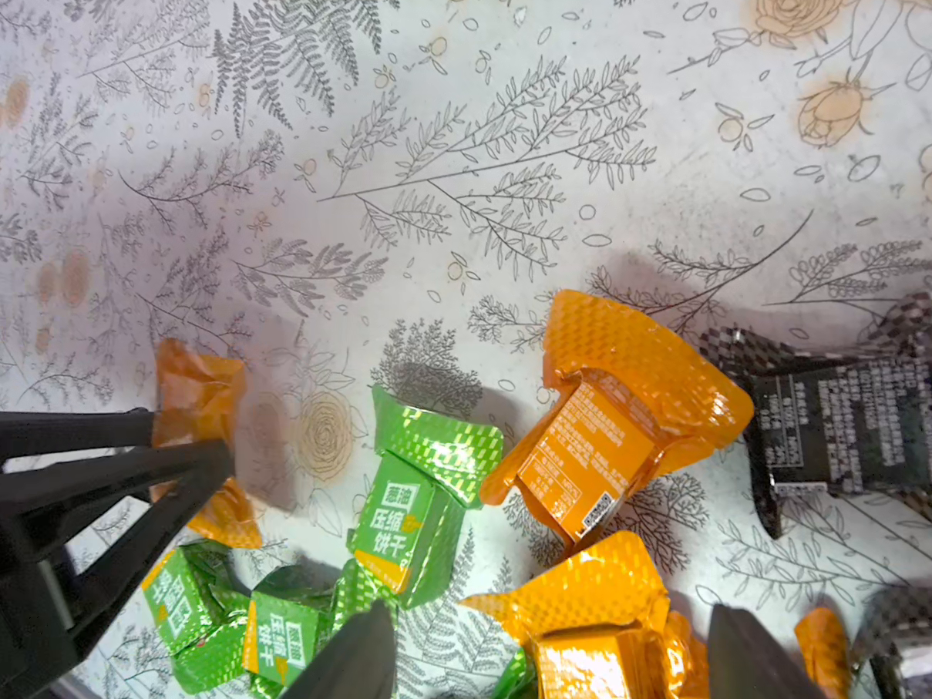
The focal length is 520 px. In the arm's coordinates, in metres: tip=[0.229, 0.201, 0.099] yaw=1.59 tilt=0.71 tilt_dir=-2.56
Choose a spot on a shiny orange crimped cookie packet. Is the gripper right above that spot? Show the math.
Shiny orange crimped cookie packet: pixel (650, 409)
Going straight down, the gripper lands at: (644, 555)
Error right in the picture ≈ 0.002 m
Error up in the picture ≈ 0.042 m
Picture right, in the arm's axes = (cos(yaw), sin(yaw)) = (cos(1.59), sin(1.59)) = (-0.019, 1.000)
Picture up, in the arm's axes = (-sin(yaw), cos(yaw)) = (-1.000, -0.019)
Move = error right × picture right + error up × picture up = 0.002 × (-0.019, 1.000) + 0.042 × (-1.000, -0.019) = (-0.042, 0.001) m
New position = tip + move = (0.229, 0.201) + (-0.042, 0.001) = (0.187, 0.202) m
Distance to move = √((-0.042)² + 0.001²) = 0.042 m
Lined up (within 0.02 m)? 0.042 ≥ 0.02, so no
